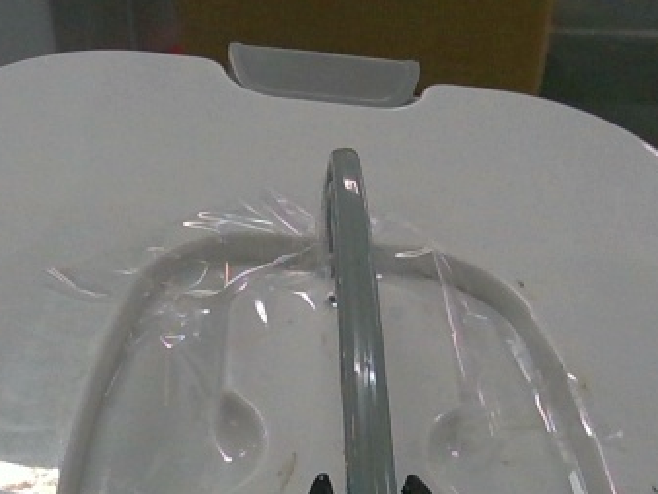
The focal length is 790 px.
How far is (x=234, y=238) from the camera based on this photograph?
18.9 cm

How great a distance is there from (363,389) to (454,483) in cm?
4.9

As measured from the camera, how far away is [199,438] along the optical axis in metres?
0.142

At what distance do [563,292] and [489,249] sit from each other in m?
0.021

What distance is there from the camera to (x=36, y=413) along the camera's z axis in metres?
0.143

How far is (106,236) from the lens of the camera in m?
0.186

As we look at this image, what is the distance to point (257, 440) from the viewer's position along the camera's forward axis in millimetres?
143

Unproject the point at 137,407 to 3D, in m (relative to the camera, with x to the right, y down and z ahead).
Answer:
(-0.037, 0.031, 0.147)

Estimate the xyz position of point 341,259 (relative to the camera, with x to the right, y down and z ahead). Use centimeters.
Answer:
(0.2, 0.2, 11.5)

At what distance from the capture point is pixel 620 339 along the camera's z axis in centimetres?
17.5

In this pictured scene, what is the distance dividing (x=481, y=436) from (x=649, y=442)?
0.033 metres

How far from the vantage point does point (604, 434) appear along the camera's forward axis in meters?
0.153

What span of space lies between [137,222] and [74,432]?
0.065 meters

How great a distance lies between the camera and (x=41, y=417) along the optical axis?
0.142 m

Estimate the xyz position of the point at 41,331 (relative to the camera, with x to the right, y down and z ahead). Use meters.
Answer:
(-0.060, 0.018, 0.161)

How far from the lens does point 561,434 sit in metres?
0.152
